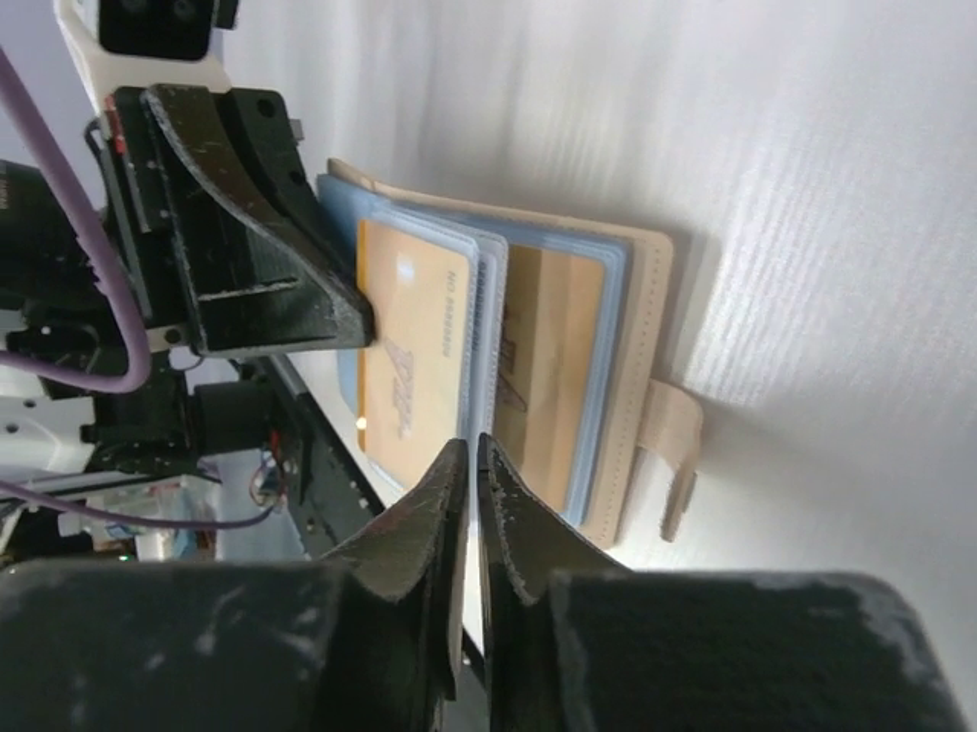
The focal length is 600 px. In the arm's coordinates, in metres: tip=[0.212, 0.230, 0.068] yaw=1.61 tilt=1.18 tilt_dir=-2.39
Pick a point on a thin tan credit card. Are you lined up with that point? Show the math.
Thin tan credit card: at (415, 281)
Where the gripper would land if lowered vertically: (595, 434)
Error right in the picture ≈ -0.034 m
Error up in the picture ≈ 0.044 m
Picture right, in the arm's axes = (cos(yaw), sin(yaw)) = (cos(1.61), sin(1.61)) = (-0.039, 0.999)
Picture up, in the arm's axes = (-sin(yaw), cos(yaw)) = (-0.999, -0.039)
Move = error right · picture right + error up · picture up = -0.034 · (-0.039, 0.999) + 0.044 · (-0.999, -0.039) = (-0.043, -0.036) m
Target = tip + move = (0.212, 0.230) + (-0.043, -0.036) = (0.169, 0.194) m
Distance to move = √((-0.043)² + (-0.036)²) = 0.056 m
Lined up (within 0.02 m)? 0.056 ≥ 0.02, so no
